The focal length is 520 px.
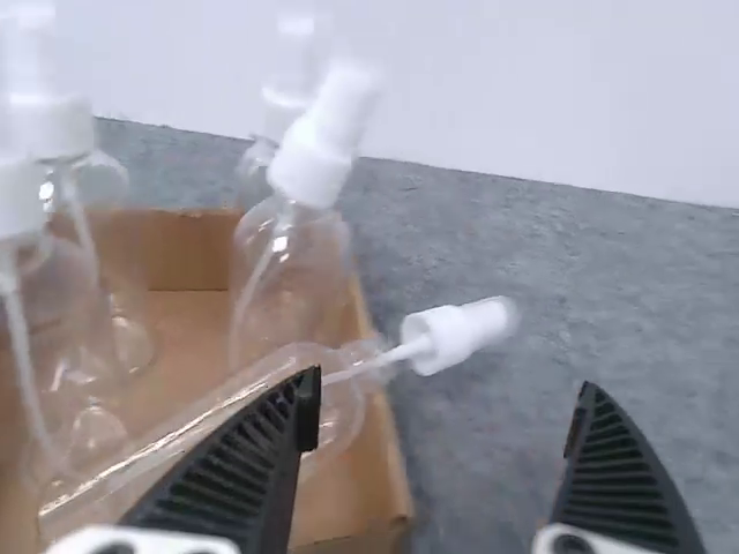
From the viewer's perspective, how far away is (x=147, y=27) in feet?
1.440

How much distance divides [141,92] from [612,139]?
43.8 cm

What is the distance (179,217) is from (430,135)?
0.914ft

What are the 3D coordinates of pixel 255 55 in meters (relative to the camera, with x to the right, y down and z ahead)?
(-0.108, -0.193, 0.454)

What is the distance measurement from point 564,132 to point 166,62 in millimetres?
365

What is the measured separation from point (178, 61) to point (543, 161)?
1.143 feet

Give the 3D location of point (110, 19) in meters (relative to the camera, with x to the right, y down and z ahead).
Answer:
(-0.224, -0.216, 0.434)

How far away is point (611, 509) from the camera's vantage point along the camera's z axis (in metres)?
0.082

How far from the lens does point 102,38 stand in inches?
17.46

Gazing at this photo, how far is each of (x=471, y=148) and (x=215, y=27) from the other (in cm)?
25.2

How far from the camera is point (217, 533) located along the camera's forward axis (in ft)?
0.264

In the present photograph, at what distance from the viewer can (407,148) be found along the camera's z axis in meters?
0.504

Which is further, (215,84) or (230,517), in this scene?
(215,84)

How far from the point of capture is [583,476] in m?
0.090

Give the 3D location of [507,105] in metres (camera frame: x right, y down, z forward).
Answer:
(0.118, -0.159, 0.481)

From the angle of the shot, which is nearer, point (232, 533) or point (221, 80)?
point (232, 533)

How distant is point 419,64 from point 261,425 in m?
0.423

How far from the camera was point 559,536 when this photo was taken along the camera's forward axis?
0.077 metres

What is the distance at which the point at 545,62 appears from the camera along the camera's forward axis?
453 millimetres

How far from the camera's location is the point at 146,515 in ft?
0.267

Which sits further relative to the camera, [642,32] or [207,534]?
[642,32]
